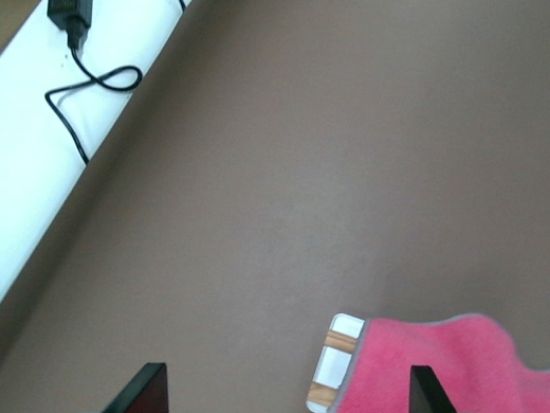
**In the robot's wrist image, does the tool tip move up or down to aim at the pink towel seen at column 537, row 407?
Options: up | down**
down

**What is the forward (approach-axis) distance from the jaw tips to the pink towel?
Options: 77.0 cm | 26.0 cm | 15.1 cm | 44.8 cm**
15.1 cm

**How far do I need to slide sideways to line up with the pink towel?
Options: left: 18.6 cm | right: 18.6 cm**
right: 18.6 cm

